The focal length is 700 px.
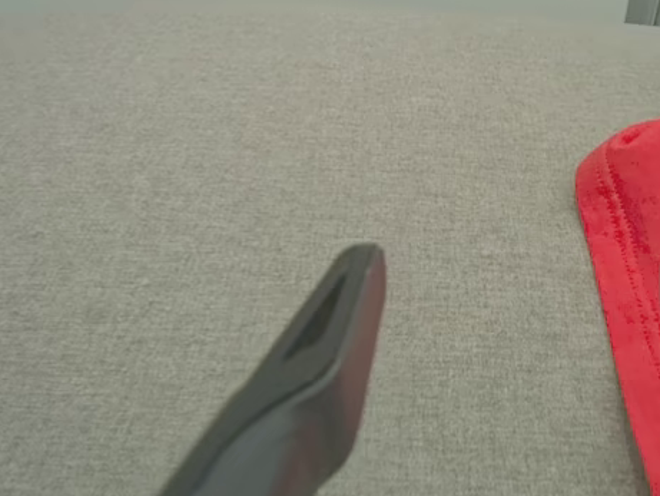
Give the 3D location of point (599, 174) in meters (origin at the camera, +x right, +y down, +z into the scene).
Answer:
(0.110, -0.031, 0.271)

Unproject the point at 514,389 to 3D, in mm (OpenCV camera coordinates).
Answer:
(58, 45, 216)

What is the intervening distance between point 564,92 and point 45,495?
11.39 inches

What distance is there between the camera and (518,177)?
29.5cm

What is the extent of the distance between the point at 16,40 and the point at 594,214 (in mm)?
360

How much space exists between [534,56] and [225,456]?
372 millimetres

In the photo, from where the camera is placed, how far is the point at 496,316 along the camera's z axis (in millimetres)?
237

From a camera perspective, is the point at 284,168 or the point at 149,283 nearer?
the point at 149,283

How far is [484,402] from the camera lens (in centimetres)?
21.4

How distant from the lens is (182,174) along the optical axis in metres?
0.315

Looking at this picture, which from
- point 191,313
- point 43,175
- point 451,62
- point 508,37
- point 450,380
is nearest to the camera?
point 450,380

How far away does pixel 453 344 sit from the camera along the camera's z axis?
0.230 metres

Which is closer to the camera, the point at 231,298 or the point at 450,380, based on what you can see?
the point at 450,380

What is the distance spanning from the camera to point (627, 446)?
0.649 feet

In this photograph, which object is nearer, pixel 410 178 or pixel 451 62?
pixel 410 178

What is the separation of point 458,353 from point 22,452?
0.129 metres

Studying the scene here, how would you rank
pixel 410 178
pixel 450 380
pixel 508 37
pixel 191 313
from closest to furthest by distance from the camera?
pixel 450 380
pixel 191 313
pixel 410 178
pixel 508 37

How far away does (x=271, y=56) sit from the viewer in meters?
0.406

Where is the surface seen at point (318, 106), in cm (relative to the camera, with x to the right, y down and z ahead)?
(-0.5, -7.0, 35.3)

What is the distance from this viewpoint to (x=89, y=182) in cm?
31.6

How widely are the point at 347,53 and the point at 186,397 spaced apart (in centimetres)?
24.3

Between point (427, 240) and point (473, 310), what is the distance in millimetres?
40

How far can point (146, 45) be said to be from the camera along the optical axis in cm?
43.1
